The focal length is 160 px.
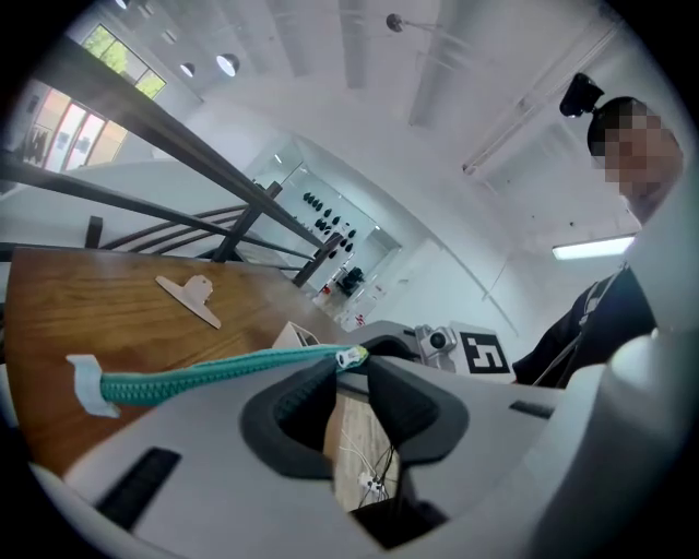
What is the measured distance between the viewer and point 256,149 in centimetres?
244.4

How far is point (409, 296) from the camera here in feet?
7.163

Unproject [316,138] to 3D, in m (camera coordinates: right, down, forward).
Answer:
(-0.558, -2.274, 2.192)

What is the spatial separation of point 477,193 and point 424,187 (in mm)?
975

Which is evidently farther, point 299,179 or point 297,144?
point 299,179

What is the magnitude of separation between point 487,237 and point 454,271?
831 millimetres

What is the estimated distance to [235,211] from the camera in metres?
2.052

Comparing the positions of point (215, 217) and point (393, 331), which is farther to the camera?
point (215, 217)

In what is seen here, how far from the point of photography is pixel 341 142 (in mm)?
2174

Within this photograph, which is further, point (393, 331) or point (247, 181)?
point (247, 181)

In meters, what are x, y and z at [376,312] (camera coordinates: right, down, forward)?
(0.453, 0.636, 2.803)

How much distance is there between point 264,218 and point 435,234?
4205 mm

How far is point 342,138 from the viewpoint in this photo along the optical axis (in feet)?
7.130

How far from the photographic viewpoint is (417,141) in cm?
213.4

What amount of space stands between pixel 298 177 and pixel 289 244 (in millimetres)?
1910

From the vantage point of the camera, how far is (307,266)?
2065mm

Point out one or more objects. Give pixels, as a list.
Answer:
- teal zipper (209, 375)

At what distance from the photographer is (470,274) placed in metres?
2.140
